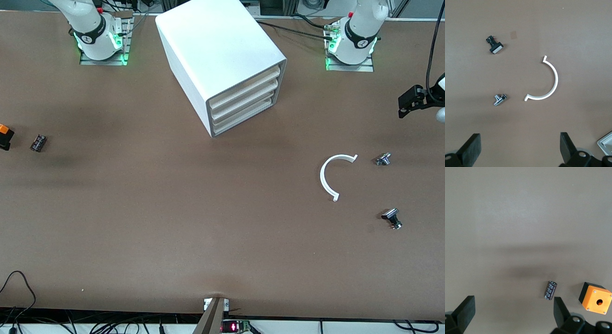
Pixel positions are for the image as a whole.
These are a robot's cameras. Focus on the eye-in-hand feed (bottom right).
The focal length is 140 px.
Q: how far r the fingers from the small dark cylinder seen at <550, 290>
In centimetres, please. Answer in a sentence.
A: The separation between the fingertips and the small dark cylinder seen at <550, 290> measures 33.2 centimetres.
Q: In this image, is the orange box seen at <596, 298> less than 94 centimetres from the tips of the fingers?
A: yes
